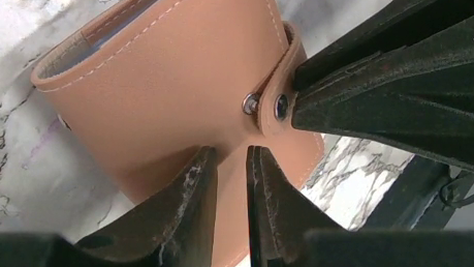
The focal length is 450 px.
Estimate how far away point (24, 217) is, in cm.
12.9
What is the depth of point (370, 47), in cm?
15.1
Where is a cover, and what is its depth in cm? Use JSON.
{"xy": [165, 63], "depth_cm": 12.6}
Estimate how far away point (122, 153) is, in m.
0.13
